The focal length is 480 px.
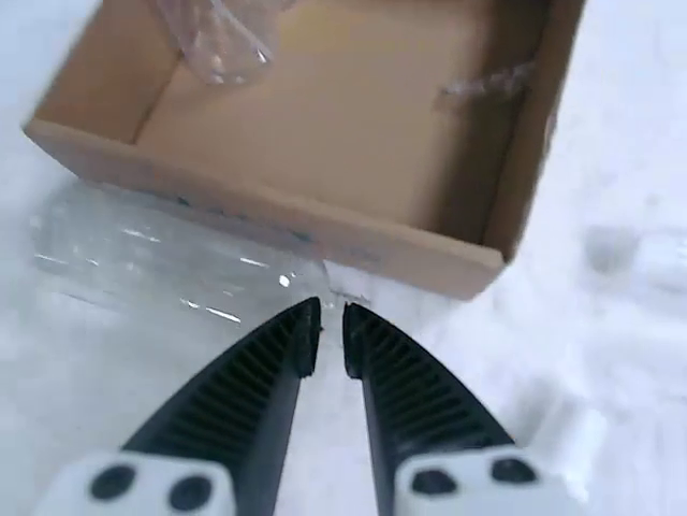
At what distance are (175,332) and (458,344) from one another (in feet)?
0.35

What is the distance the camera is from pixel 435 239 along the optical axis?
138 mm

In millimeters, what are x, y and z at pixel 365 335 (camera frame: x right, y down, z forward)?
(3, 20, 122)

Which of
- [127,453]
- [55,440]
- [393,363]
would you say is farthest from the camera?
[55,440]

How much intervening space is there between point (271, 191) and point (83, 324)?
10.0 cm

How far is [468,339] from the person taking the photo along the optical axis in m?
0.18

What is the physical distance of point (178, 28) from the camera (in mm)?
204

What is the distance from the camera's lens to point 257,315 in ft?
0.61

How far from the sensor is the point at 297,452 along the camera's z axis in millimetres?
170

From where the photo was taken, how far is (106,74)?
0.18 metres

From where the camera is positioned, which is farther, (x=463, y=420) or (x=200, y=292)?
(x=200, y=292)

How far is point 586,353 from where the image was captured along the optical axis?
0.18 metres

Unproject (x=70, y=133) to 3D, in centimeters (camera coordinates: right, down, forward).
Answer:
(-9.1, -4.0, 15.5)

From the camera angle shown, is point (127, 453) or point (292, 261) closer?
point (127, 453)

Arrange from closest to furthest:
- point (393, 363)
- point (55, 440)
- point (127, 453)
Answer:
1. point (127, 453)
2. point (393, 363)
3. point (55, 440)

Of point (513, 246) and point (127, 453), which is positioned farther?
point (513, 246)

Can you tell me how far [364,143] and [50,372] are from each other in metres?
0.15

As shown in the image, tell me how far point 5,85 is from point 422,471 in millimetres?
262

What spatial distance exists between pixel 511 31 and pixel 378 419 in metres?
0.19

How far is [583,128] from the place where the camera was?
20.8cm

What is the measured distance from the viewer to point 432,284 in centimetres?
17.3

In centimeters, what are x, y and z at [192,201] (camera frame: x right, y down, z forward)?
(-5.9, -2.1, 17.7)

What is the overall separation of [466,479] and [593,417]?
0.12 m
